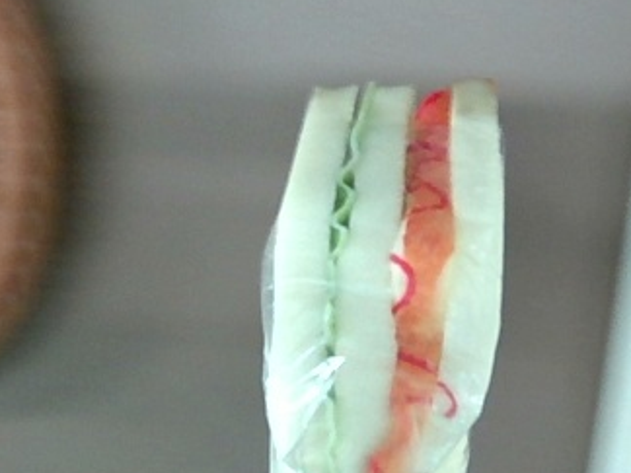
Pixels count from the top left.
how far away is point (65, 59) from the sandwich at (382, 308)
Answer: 0.235 meters or so.
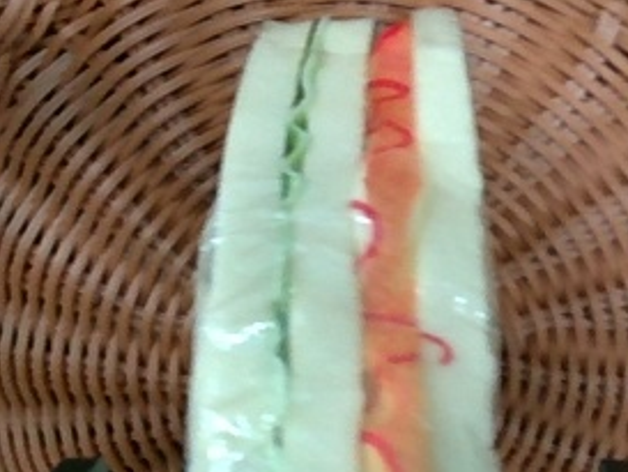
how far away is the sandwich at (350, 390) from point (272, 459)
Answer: 0.017 meters or so.
